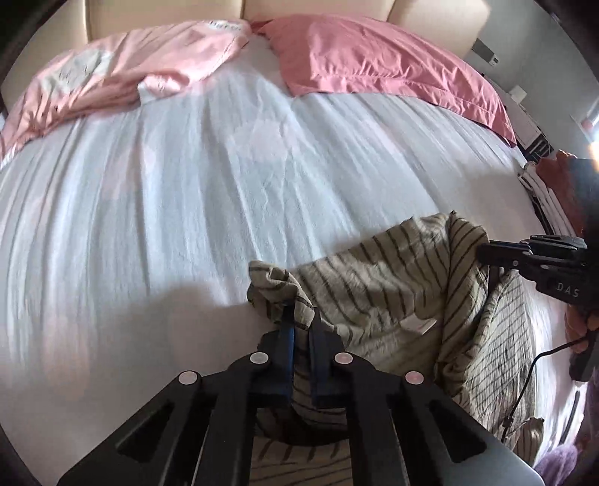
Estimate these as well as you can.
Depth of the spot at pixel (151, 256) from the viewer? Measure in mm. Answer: I'd estimate 150 mm.
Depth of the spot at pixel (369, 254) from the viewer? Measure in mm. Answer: I'd estimate 172 mm.
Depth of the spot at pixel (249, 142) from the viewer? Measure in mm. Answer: I'd estimate 211 mm.
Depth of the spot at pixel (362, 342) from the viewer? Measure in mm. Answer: I'd estimate 145 mm.
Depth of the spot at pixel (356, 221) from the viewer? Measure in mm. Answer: I'd estimate 193 mm.
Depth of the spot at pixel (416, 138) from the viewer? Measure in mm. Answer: I'd estimate 275 mm.
